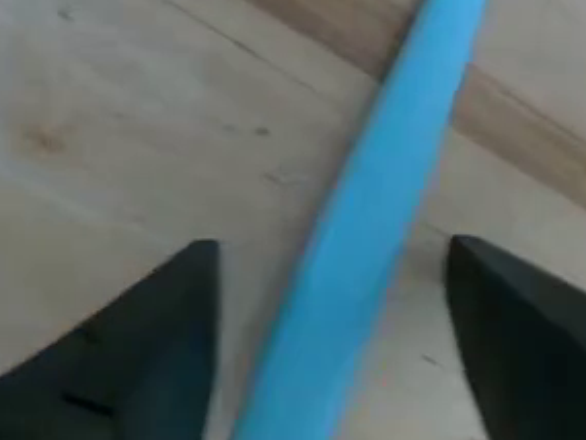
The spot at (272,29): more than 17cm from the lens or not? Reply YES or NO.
NO
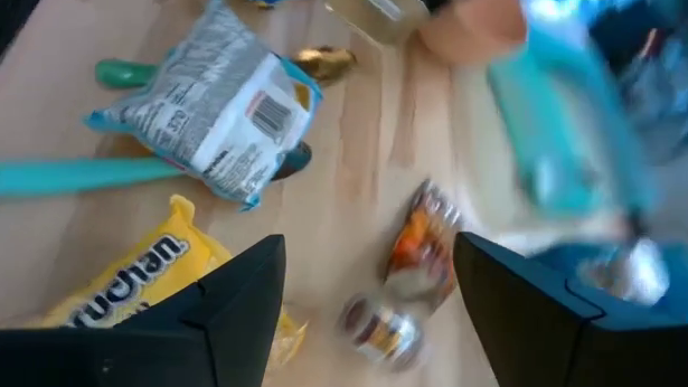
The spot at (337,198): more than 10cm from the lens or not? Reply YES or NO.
YES
